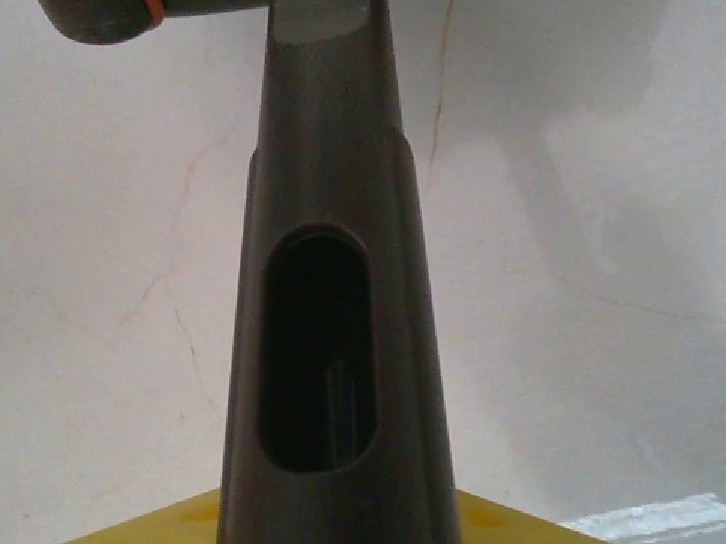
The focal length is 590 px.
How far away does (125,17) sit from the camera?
0.114m

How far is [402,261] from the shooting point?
0.064 m

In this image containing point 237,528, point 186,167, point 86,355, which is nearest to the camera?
point 237,528

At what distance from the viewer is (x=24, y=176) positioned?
286 mm

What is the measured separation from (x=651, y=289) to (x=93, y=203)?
23.1 cm

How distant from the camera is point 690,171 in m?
0.169

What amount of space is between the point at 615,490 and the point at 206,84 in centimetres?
20.8

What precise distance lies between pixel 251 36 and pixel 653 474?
0.671 ft

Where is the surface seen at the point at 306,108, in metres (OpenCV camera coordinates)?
(-0.007, -0.020, 0.075)

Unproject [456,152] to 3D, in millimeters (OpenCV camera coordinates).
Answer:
(30, -39, 196)

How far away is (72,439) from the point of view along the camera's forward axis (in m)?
0.283

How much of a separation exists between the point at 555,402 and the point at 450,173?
0.081 metres

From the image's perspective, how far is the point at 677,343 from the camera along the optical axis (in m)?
0.172

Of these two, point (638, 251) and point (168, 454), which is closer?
point (638, 251)

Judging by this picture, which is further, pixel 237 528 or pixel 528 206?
pixel 528 206

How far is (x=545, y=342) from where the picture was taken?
187 millimetres

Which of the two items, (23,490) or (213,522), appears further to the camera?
(23,490)

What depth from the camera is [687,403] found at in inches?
6.74

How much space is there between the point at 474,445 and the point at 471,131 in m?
0.104

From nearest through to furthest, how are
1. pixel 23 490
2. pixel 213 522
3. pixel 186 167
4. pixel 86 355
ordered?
pixel 213 522 < pixel 186 167 < pixel 86 355 < pixel 23 490

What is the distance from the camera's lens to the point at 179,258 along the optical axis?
24.8 centimetres

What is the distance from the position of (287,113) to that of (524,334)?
136 mm

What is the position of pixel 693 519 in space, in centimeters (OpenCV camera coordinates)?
(9.7, 7.3, 17.2)
